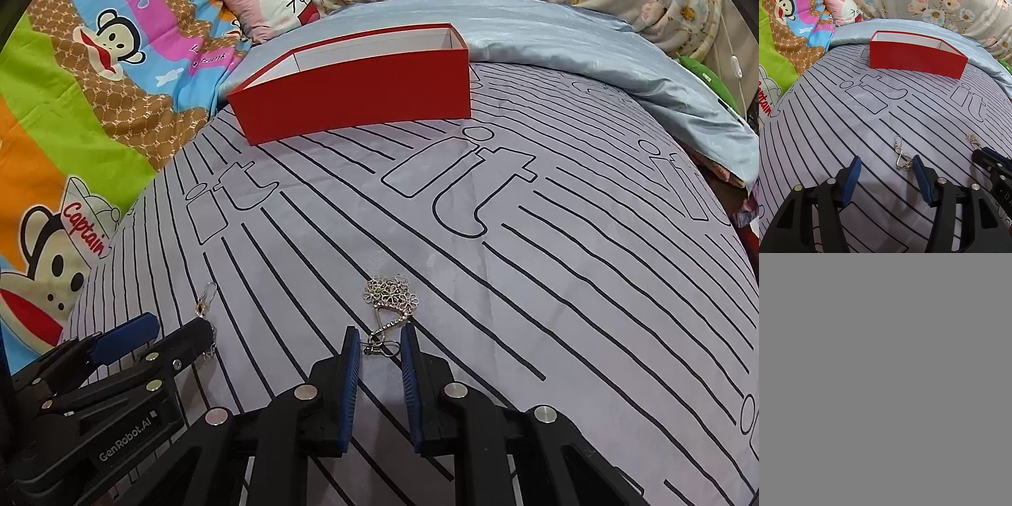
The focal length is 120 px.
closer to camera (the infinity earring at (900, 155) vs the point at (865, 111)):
the infinity earring at (900, 155)
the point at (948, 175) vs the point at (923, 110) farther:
the point at (923, 110)
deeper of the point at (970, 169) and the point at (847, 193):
the point at (970, 169)
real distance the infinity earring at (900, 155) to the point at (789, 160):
14.4 cm
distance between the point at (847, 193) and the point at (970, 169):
14.6 cm
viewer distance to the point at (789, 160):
11.3 cm
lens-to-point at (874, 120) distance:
15.7 cm
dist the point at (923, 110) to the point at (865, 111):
8.4 cm
